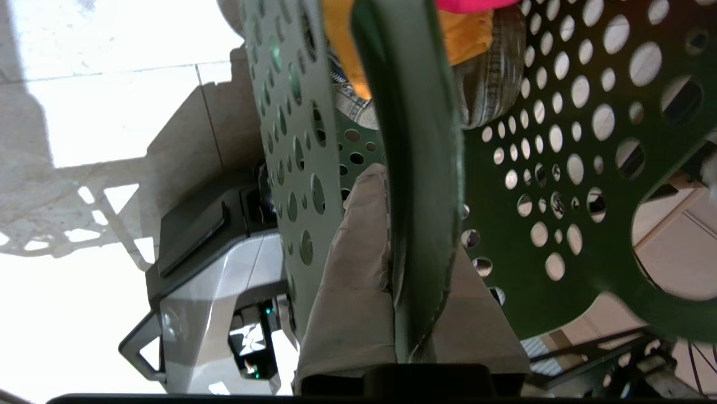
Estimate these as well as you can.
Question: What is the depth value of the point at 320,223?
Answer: 16.8 centimeters

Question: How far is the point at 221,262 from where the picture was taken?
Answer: 37.0 centimeters

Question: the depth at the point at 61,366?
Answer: 66.0 centimeters

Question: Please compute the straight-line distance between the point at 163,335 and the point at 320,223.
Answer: 38.5 centimeters

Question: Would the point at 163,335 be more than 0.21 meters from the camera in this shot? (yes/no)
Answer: yes

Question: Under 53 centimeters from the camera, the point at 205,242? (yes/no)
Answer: yes

